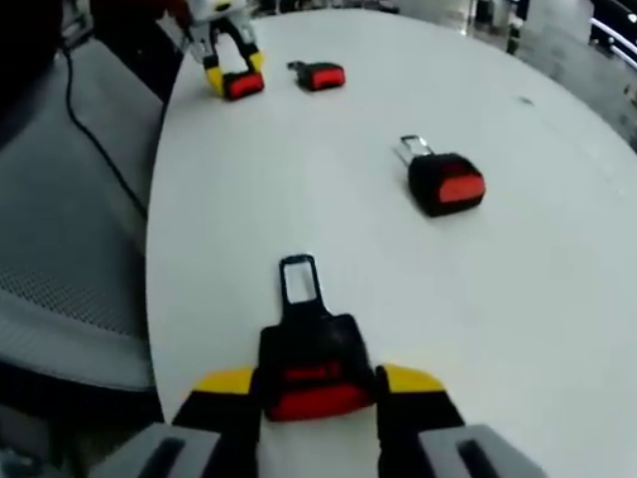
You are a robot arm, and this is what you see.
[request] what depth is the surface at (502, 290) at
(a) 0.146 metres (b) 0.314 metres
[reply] (a)
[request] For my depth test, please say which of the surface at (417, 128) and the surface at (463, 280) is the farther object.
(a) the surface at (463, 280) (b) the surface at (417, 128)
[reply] (b)
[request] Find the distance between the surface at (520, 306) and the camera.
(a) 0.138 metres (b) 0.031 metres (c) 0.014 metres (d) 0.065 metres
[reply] (a)
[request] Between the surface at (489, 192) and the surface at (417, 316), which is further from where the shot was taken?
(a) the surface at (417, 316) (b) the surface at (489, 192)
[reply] (b)
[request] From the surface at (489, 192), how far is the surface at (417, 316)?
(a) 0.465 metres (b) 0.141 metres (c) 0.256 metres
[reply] (b)
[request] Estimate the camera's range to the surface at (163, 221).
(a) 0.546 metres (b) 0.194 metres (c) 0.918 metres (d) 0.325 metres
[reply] (b)
